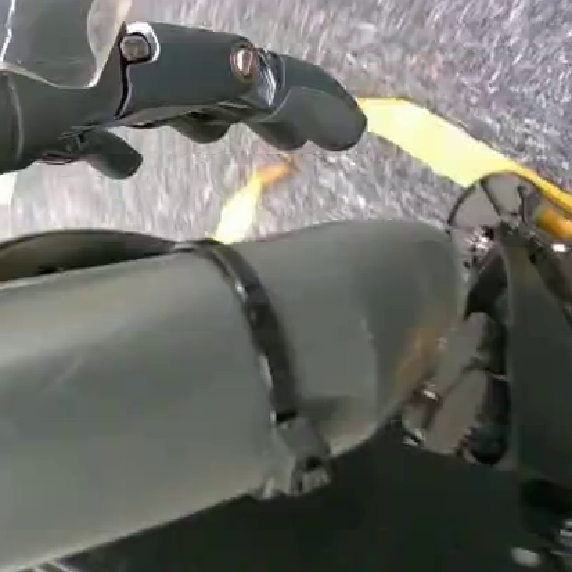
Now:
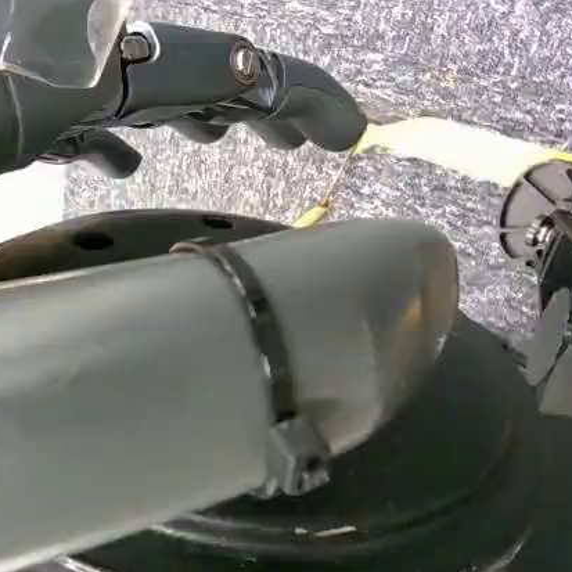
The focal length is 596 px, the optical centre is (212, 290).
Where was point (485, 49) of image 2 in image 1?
[473, 47]
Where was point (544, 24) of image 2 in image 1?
[533, 36]
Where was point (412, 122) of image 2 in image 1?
[389, 102]
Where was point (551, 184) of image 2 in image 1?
[502, 196]
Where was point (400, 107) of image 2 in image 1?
[382, 84]
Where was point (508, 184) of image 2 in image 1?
[464, 185]
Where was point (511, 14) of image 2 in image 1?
[506, 18]
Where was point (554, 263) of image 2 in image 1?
[484, 277]
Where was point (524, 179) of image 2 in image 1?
[479, 184]
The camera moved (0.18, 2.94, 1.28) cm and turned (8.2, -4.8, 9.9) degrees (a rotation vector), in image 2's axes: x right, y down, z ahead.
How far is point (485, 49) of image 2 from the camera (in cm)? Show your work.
Same point in image 1: (473, 47)
Lens distortion: small
Corrected for the turn = (473, 47) rotated by (-8.2, 4.8, -9.9) degrees = (481, 90)
Disparity in y = 90 - 49 = 41 px
Pixels from centre = 90 - 290 = -200 px
Depth = (focal length × move down - pixels from centre × move ahead) / disparity = (596 × 2.94 - (-200) × 1.28) / 41 = (1752.24 - (-256)) / 41 = 2008.24 / 41 = 49.0 cm
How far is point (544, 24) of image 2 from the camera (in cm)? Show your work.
Same point in image 1: (533, 36)
Lens distortion: too large to triangulate
Depth by eye ≈ 45.2 cm
